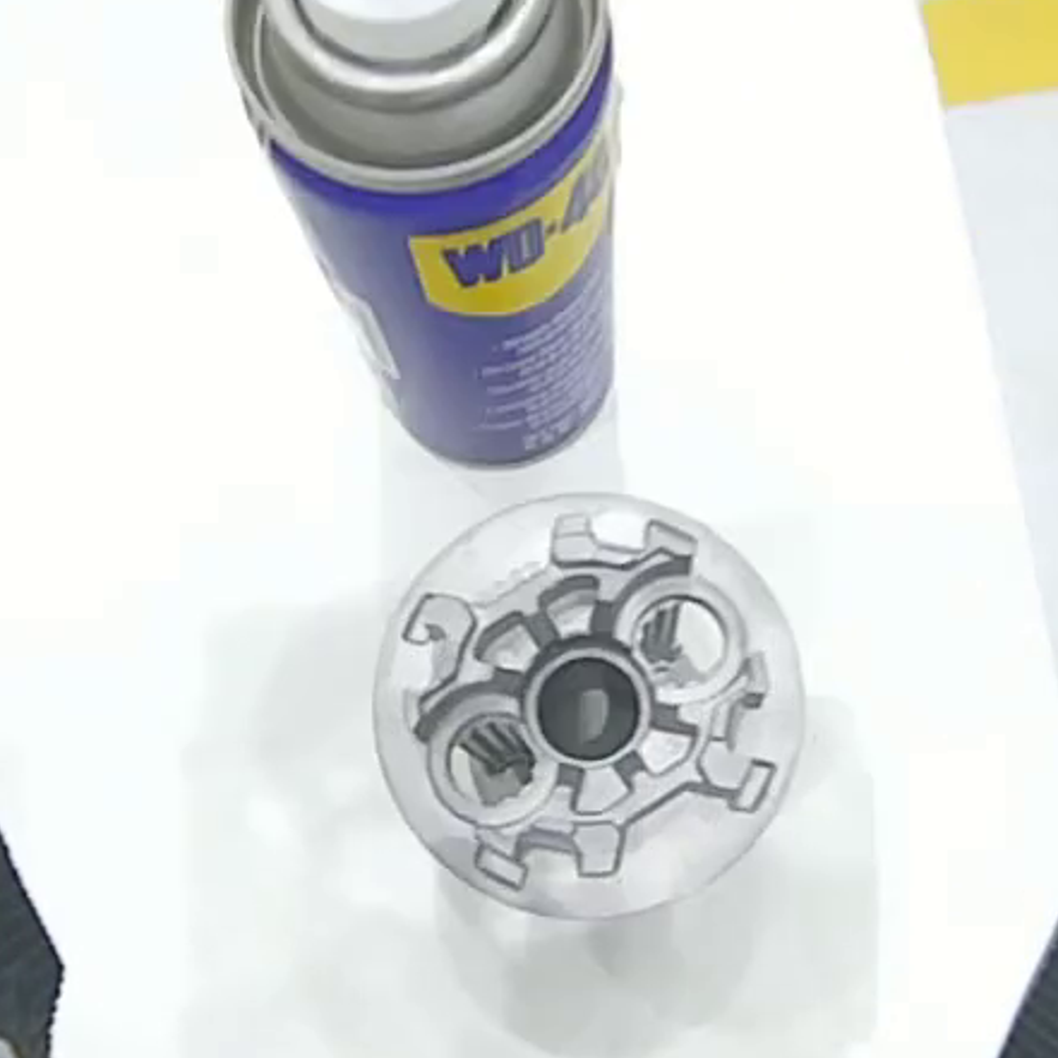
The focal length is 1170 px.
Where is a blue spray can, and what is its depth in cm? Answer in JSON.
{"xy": [421, 1], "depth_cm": 11.8}
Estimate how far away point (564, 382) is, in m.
0.192
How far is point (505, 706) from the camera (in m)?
0.162
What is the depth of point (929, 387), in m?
0.216
